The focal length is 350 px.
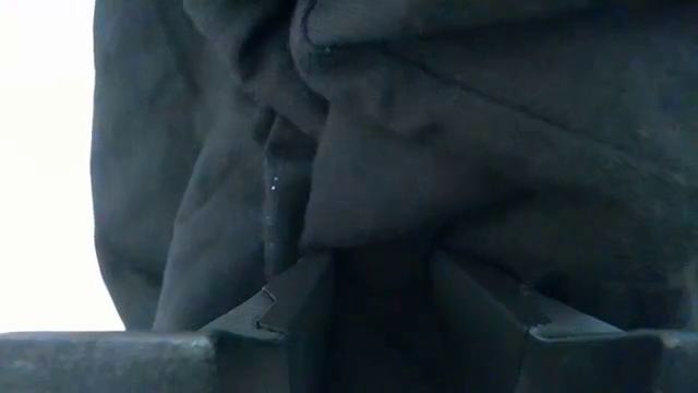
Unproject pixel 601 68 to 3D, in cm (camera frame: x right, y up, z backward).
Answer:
(5.3, 2.8, -7.4)

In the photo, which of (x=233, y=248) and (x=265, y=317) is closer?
(x=265, y=317)

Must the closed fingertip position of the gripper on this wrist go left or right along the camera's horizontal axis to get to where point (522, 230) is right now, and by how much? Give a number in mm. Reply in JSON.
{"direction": "right", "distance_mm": 30}

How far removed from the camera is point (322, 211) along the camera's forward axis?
8.9 cm

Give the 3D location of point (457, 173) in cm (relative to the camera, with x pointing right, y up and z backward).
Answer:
(2.4, 0.6, -8.1)

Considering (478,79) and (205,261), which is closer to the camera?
(478,79)

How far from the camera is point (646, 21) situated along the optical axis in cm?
7.3

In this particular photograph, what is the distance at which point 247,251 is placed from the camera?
97 mm

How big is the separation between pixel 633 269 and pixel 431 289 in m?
0.05

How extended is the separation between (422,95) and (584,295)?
0.06 meters

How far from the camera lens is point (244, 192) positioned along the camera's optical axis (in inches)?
3.91

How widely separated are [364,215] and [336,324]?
0.104 ft

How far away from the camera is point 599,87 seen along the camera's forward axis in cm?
7.5

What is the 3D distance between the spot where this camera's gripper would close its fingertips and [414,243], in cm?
2.1

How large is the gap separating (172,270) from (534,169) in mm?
101

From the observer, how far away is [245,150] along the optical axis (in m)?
0.10

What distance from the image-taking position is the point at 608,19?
2.91 inches

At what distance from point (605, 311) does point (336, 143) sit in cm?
7.7

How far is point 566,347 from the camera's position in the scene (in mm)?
50

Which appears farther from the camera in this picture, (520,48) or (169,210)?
(169,210)

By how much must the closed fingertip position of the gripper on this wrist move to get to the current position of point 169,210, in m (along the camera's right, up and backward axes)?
(-0.069, 0.016, -0.003)

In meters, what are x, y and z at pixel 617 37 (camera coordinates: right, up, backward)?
(0.056, 0.034, -0.073)

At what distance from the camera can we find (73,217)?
0.12 meters

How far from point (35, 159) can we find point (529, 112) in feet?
0.52

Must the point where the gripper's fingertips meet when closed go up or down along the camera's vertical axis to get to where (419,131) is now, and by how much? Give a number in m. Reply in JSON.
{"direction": "up", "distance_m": 0.035}
